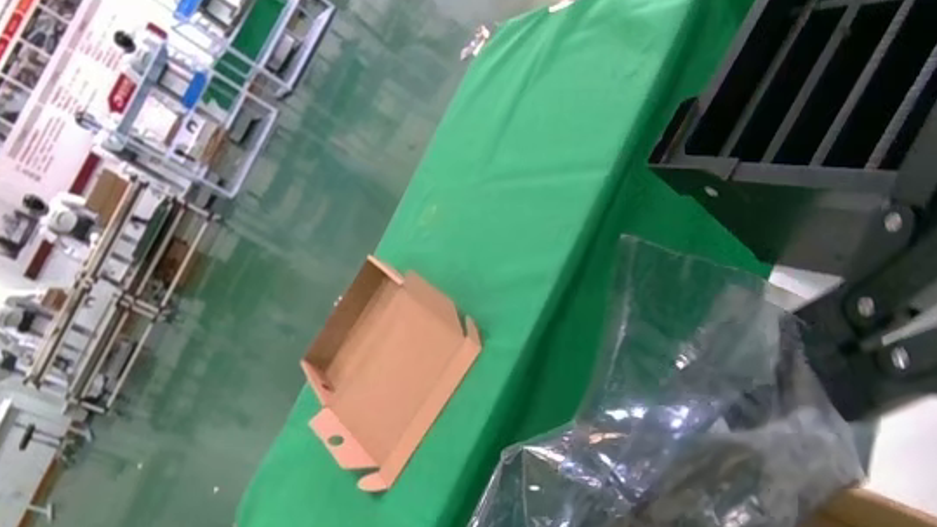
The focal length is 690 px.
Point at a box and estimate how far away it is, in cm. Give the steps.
Location: (395, 348)
Endpoints: (329, 448), (435, 289)
Apparent size = sqrt((435 - 329)^2 + (448 - 289)^2) = 191 px
Real size ≈ 29.7 cm
Distance = focal length * real size / apparent size = 690 * 29.7 / 191 = 107.3 cm
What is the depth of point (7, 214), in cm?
729.6
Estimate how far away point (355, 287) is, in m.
1.250
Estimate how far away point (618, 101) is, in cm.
92.4
